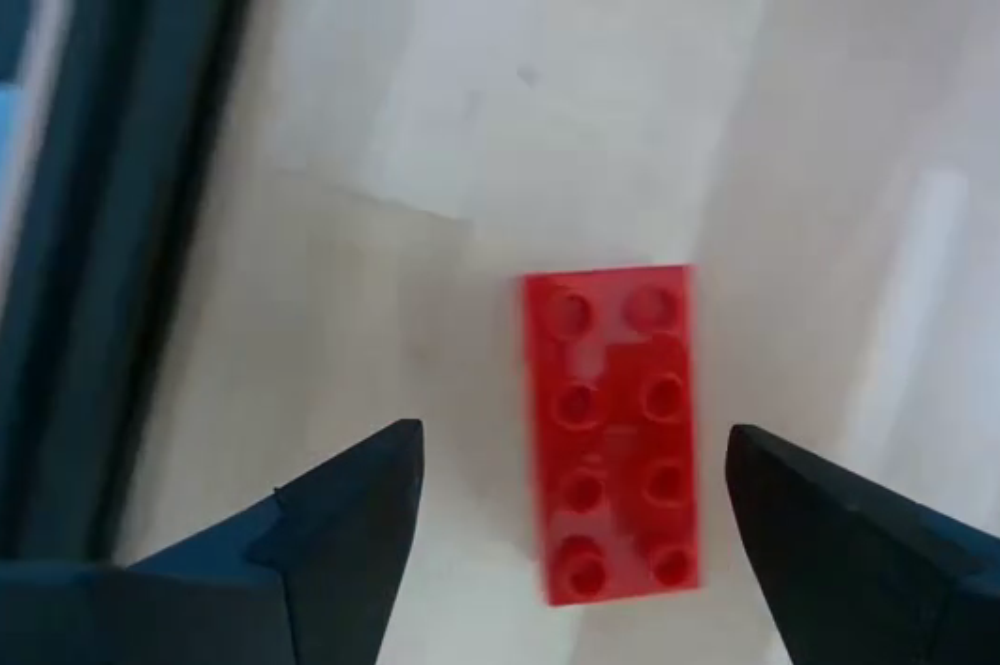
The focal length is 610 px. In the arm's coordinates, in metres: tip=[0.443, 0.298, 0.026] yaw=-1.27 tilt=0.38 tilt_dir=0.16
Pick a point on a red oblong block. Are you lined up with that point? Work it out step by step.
Red oblong block: pixel (611, 433)
Going straight down, the gripper lands at: (574, 447)
Offset right in the picture ≈ 0.007 m
Offset up in the picture ≈ 0.002 m
Picture right, in the arm's axes = (cos(yaw), sin(yaw)) = (cos(-1.27), sin(-1.27)) = (0.296, -0.955)
Picture up, in the arm's axes = (-sin(yaw), cos(yaw)) = (0.955, 0.296)
Move = offset right × picture right + offset up × picture up = 0.007 × (0.296, -0.955) + 0.002 × (0.955, 0.296) = (0.004, -0.006) m
Goal = tip + move = (0.443, 0.298) + (0.004, -0.006) = (0.447, 0.292) m
Distance to move = √(0.004² + (-0.006)²) = 0.007 m
Lined up (within 0.02 m)? 0.007 < 0.02, so yes
